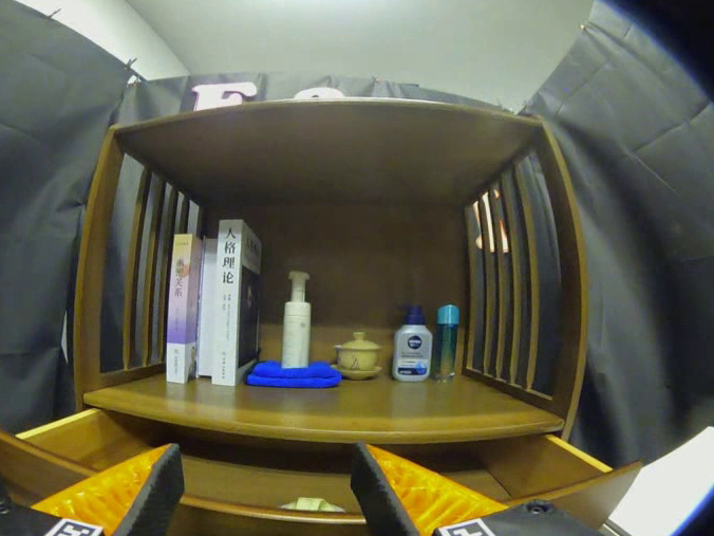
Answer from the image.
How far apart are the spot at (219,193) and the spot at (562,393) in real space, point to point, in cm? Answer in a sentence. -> Taking depth into account, the spot at (219,193) and the spot at (562,393) are 63.8 cm apart.
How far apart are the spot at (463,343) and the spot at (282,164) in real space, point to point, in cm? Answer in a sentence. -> Taking depth into account, the spot at (463,343) and the spot at (282,164) are 48.3 cm apart.
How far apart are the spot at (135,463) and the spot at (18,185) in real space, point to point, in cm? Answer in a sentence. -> Taking depth into account, the spot at (135,463) and the spot at (18,185) are 100.2 cm apart.
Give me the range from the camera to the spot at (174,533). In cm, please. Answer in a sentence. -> The estimated depth of the spot at (174,533) from the camera is 12.7 cm.
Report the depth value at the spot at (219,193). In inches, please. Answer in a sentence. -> The range from the camera to the spot at (219,193) is 23.6 in.
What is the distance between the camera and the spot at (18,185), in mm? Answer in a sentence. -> Looking through the camera, the spot at (18,185) is about 571 mm away.
